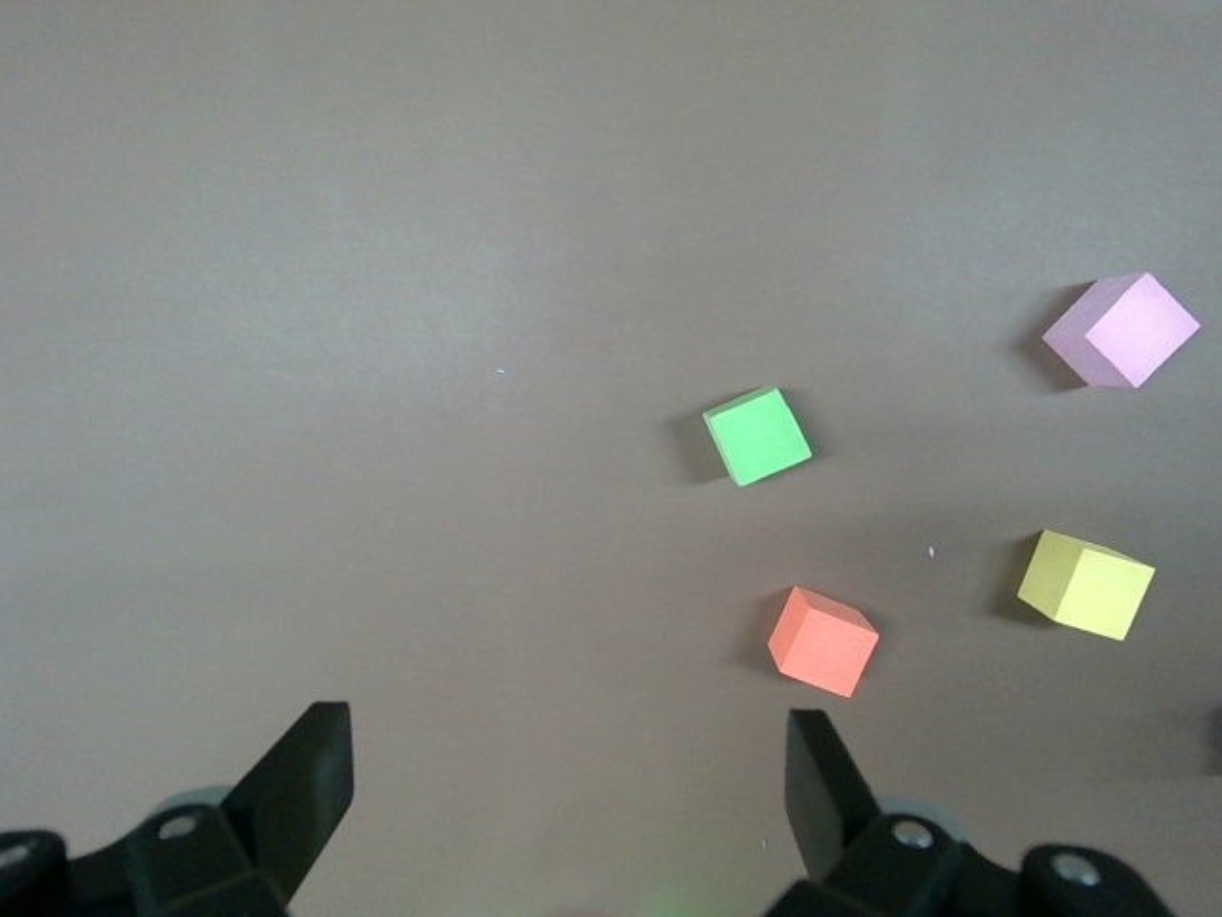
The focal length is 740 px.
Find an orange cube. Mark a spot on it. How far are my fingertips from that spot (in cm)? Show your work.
Where the fingertips would meet: at (570, 746), depth ≈ 16.4 cm
Orange cube: at (823, 640), depth ≈ 59.6 cm
Ahead = object depth - fingertip depth = 59.6 - 16.4 = 43.2 cm
Right of the fingertips ≈ 17.7 cm
Down from the fingertips ≈ 7.8 cm
Distance = sqrt(ahead^2 + right^2 + down^2) = sqrt(43.2^2 + 17.7^2 + 7.8^2) = 47.3 cm
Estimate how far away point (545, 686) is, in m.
0.67
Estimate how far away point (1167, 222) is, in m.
0.60
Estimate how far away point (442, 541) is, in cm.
65.1
